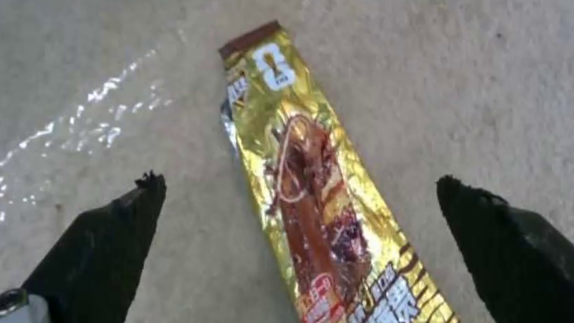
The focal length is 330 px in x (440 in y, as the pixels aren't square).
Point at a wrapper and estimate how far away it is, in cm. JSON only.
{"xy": [329, 229], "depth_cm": 20.1}
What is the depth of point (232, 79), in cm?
23.9
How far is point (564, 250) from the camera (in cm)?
8.1
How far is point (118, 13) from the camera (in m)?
0.276
